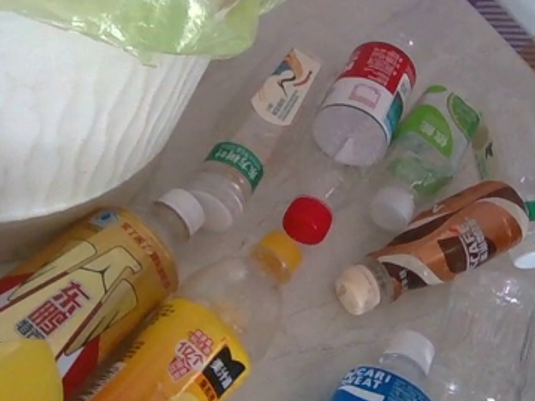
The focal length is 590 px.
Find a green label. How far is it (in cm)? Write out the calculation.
Pixel: (241, 159)
Edges: (215, 146), (262, 177)
Size in pixels = √((262 − 215)² + (177 − 146)²) = 56 px
Actual size ≈ 3.8 cm
Depth = focal length × actual size ÷ size in pixels = 590 × 3.8 ÷ 56 = 40.0 cm
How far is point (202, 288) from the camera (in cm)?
33.9
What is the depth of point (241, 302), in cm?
34.7
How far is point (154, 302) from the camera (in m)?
0.318
